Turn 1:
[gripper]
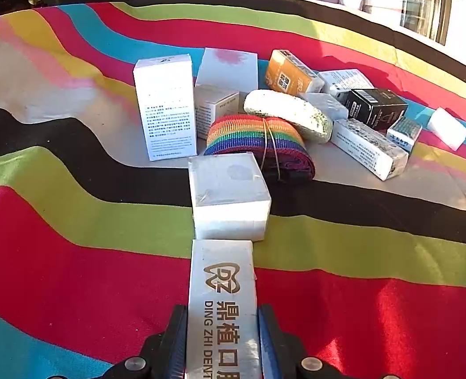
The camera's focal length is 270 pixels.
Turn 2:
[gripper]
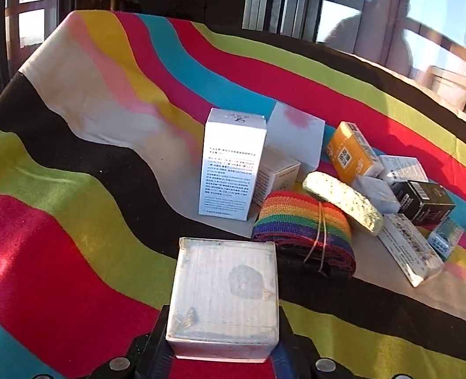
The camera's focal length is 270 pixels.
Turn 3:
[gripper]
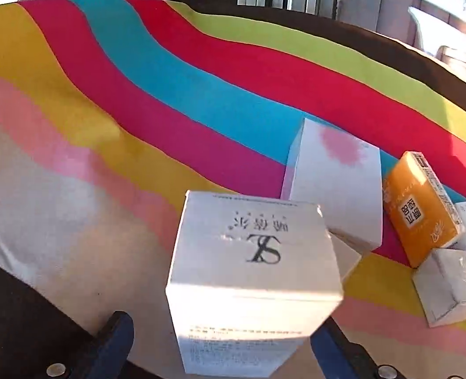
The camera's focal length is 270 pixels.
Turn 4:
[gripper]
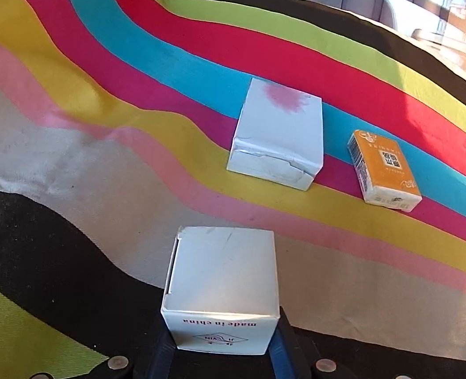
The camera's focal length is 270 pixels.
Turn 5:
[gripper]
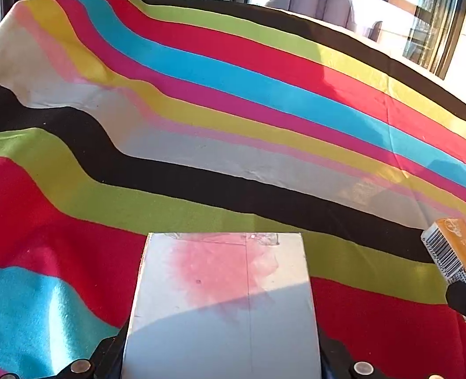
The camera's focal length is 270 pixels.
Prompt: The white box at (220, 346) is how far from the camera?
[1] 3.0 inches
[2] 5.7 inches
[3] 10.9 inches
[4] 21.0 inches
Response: [1]

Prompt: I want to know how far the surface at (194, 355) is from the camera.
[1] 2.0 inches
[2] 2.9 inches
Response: [2]

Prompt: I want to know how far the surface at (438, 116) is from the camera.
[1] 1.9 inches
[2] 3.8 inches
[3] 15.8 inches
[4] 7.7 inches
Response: [3]

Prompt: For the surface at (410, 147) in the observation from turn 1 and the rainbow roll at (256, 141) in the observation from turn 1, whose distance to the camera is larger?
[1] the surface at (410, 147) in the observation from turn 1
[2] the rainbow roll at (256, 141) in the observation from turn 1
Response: [1]

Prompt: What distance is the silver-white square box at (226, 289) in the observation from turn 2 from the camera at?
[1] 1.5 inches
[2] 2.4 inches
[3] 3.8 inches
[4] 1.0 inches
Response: [3]

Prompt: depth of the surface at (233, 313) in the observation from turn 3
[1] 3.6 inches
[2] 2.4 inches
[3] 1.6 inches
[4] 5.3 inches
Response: [2]

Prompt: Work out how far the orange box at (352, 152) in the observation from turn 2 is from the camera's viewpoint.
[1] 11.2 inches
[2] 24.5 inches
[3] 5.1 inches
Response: [1]

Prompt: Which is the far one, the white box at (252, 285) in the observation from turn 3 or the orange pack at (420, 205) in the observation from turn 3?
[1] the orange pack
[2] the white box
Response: [1]

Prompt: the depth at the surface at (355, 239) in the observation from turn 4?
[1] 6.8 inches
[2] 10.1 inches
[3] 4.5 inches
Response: [1]

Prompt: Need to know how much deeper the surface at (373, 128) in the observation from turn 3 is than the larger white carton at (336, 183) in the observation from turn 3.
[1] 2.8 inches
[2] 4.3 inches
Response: [1]

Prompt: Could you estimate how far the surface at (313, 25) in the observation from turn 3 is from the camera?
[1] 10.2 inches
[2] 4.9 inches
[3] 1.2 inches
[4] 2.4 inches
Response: [1]

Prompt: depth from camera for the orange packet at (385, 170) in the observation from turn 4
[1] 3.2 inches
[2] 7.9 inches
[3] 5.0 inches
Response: [2]

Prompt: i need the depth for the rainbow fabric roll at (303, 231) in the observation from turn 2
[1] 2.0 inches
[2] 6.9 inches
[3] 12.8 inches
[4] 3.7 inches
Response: [2]

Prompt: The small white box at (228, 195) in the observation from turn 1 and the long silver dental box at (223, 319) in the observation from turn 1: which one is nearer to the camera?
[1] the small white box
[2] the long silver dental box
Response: [2]

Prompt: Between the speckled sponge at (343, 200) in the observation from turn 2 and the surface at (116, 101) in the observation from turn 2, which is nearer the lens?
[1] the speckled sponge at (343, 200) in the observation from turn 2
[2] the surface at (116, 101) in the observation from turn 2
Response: [1]

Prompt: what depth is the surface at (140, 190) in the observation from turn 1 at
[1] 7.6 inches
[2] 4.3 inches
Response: [1]

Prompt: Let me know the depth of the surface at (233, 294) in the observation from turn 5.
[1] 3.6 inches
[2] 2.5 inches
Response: [1]

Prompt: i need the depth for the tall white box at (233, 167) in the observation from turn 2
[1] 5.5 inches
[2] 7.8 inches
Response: [2]

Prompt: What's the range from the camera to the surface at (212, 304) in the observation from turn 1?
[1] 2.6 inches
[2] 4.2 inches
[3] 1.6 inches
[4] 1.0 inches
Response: [2]

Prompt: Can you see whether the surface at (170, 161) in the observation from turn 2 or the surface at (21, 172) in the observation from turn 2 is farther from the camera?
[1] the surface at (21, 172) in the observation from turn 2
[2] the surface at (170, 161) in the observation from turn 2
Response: [2]

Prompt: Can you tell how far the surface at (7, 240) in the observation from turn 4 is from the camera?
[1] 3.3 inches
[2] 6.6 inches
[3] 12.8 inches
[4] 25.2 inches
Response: [1]

